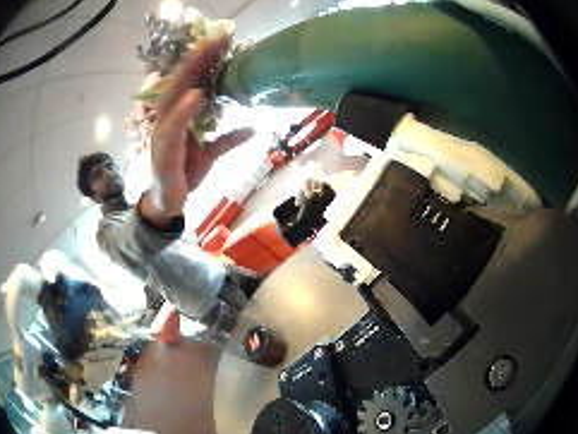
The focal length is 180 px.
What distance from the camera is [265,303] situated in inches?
26.76

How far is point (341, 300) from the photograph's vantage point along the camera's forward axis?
485 millimetres

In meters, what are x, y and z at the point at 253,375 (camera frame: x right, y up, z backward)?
(-0.104, -0.511, -0.451)

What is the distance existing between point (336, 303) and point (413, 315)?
218 mm

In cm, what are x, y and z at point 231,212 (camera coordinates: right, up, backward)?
(-155.8, 13.7, -475.4)

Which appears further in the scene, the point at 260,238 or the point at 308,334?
the point at 260,238

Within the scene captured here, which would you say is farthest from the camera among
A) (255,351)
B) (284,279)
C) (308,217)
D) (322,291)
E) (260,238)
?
(260,238)

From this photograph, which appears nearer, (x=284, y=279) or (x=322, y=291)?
(x=322, y=291)

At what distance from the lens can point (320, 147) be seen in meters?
4.547

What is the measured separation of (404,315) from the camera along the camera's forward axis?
346 mm

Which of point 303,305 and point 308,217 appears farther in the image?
point 308,217

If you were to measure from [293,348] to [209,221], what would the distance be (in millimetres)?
4838

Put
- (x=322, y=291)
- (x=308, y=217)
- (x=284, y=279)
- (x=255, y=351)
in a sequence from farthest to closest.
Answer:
(x=308, y=217) > (x=284, y=279) > (x=322, y=291) > (x=255, y=351)

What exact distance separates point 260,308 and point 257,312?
2.2 centimetres

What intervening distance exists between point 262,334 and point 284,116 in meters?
6.076

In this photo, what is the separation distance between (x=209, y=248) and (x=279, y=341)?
8.239 feet

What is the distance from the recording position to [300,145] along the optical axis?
5216 millimetres

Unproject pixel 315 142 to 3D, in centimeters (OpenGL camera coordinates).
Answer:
(79.8, 217.6, -510.8)

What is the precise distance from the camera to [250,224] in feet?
6.057

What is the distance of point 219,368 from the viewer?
0.540 meters

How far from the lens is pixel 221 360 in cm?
56.6

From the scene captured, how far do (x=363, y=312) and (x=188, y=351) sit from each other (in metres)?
2.744

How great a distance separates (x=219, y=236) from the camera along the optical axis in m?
2.573
